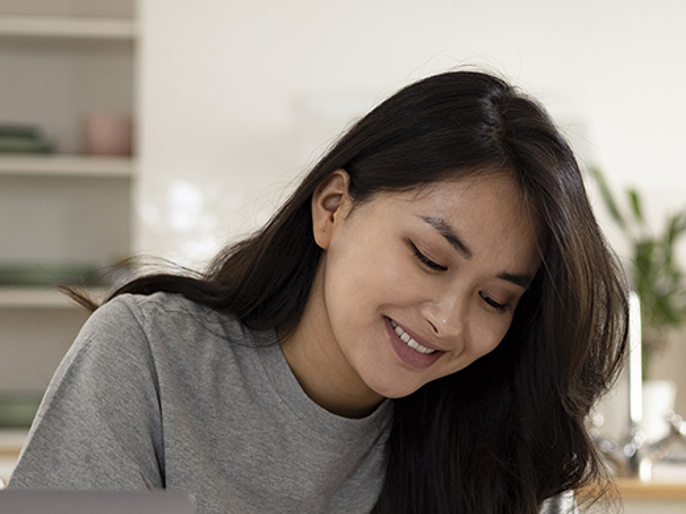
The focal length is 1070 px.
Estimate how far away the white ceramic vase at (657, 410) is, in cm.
286.7
